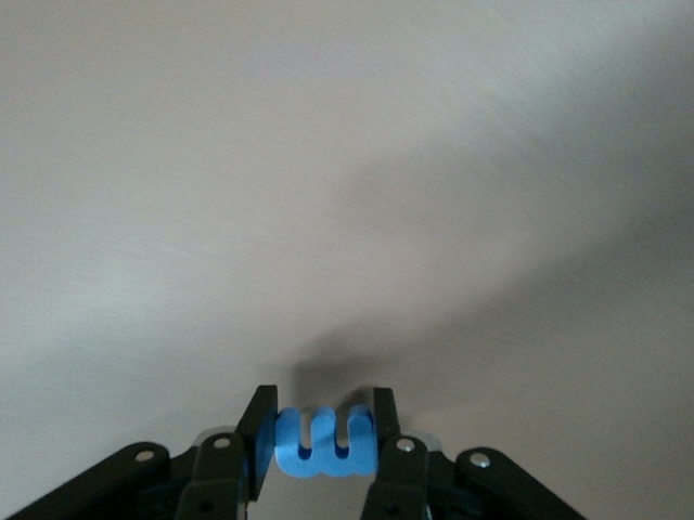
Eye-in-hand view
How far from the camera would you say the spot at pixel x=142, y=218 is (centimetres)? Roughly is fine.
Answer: 16 cm.
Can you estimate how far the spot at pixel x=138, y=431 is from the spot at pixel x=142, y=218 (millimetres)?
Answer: 88 mm.
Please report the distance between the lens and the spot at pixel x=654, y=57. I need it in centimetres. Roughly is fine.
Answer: 15 cm.
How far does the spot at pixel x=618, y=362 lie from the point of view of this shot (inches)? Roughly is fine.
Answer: 6 in.
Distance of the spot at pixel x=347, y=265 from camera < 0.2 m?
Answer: Yes.
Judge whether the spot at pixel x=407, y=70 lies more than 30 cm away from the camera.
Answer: No.
